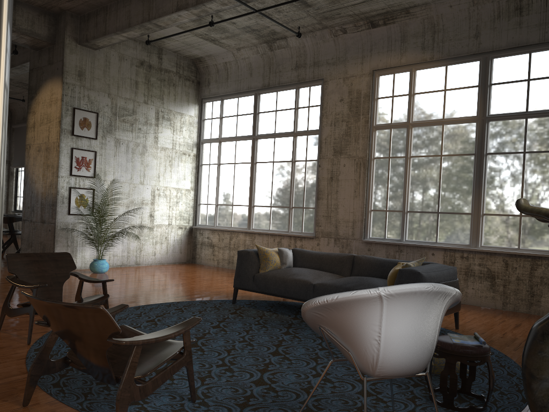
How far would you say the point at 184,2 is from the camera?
7.81 metres

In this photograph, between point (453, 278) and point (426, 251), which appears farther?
point (426, 251)

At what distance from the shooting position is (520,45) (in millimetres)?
7795

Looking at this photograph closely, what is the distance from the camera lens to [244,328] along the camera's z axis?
18.5 feet

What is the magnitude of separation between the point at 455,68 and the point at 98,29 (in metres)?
6.87

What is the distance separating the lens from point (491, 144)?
8.10 meters

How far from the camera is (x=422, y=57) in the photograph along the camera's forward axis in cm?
882

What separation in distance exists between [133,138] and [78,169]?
1580 mm

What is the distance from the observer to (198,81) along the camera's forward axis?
1248 centimetres

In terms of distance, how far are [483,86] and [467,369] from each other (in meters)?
5.74

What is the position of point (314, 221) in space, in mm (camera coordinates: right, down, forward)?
(872, -1, 10236)

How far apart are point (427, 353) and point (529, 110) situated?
21.7 feet

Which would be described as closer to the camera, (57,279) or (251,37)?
(57,279)

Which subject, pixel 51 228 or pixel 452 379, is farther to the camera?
pixel 51 228

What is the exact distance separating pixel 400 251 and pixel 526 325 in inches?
108

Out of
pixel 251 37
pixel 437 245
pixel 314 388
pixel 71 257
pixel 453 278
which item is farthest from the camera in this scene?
pixel 251 37

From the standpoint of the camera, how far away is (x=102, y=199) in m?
9.60

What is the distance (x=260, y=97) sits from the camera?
37.2 ft

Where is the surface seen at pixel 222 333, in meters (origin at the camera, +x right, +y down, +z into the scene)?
(-0.58, 1.25, 5.32)

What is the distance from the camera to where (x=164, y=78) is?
38.1 ft

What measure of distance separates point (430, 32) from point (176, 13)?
458 centimetres

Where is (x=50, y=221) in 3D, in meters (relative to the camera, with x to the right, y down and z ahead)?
(-4.63, 0.01, 9.80)

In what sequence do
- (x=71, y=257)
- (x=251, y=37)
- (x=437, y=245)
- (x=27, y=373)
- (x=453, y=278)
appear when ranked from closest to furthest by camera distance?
(x=27, y=373) → (x=71, y=257) → (x=453, y=278) → (x=437, y=245) → (x=251, y=37)
